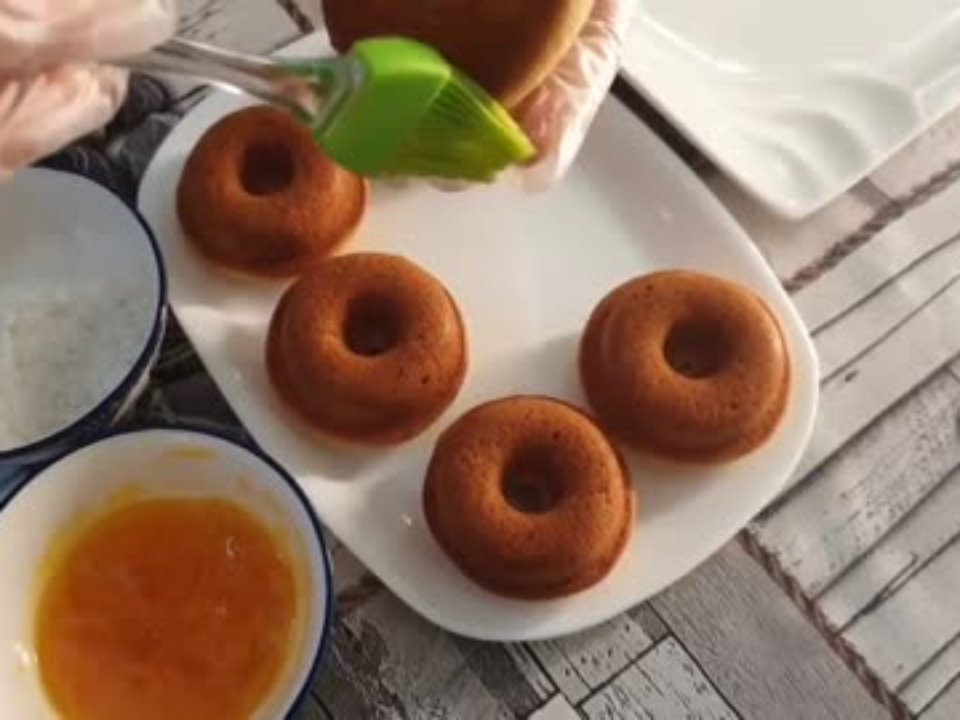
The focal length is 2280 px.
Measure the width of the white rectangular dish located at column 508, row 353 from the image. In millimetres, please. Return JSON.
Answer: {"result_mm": 236}
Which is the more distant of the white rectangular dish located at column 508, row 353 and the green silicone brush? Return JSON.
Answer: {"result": "white rectangular dish"}
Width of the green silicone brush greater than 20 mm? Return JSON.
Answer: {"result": true}
